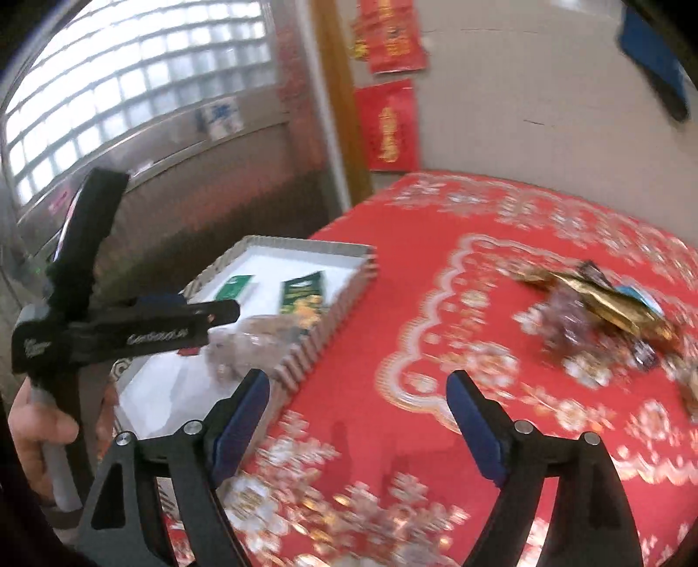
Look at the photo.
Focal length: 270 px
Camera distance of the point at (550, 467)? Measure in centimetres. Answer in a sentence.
The range from the camera to the point at (550, 467) is 5.1 centimetres.
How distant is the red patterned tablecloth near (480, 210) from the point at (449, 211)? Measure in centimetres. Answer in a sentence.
In the real scene, the point at (449, 211) and the red patterned tablecloth near (480, 210) are separated by 5.8 centimetres, point to point.
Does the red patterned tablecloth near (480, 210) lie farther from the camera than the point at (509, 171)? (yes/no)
No
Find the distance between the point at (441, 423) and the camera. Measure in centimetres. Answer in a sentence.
The estimated depth of the point at (441, 423) from the camera is 17.7 centimetres.
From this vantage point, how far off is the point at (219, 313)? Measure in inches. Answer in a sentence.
The camera sees the point at (219, 313) at a depth of 6.6 inches.
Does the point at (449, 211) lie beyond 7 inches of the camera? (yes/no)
Yes
